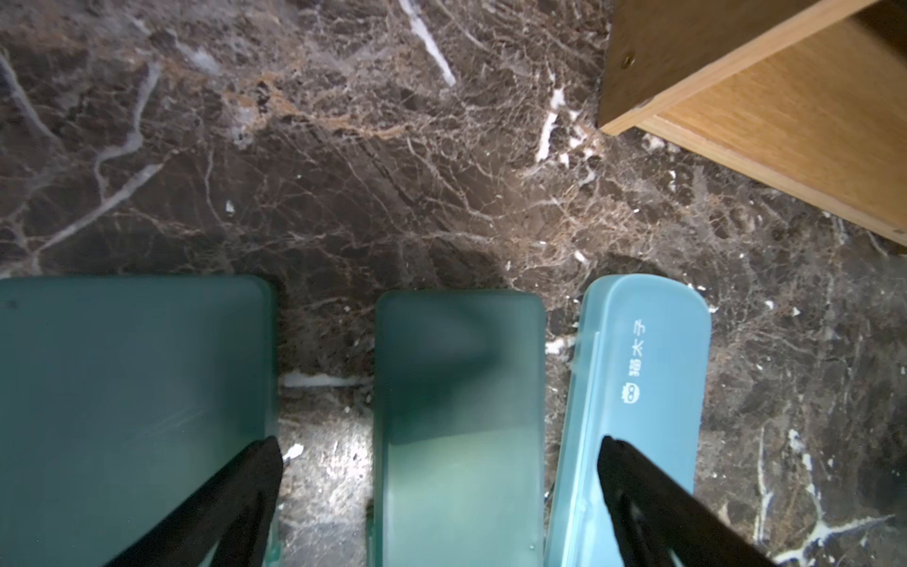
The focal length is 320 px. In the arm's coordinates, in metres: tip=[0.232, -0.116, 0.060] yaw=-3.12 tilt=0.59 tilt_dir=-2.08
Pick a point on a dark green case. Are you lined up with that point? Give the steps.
Dark green case: pixel (456, 373)
Going straight down, the gripper lands at: (427, 424)
Gap right in the image ≈ 0.011 m
Gap up in the image ≈ 0.017 m
Image right, in the arm's axes = (cos(yaw), sin(yaw)) = (cos(-3.12), sin(-3.12)) = (-1.000, -0.022)
Image up, in the arm's axes = (-sin(yaw), cos(yaw)) = (0.022, -1.000)
Move = gap right × image right + gap up × image up = 0.011 × (-1.000, -0.022) + 0.017 × (0.022, -1.000) = (-0.011, -0.017) m
Goal = tip + move = (0.232, -0.116) + (-0.011, -0.017) = (0.221, -0.133) m
Distance to move = √((-0.011)² + (-0.017)²) = 0.02025 m
Lined up (within 0.02 m)? 0.02025 ≥ 0.02, so no
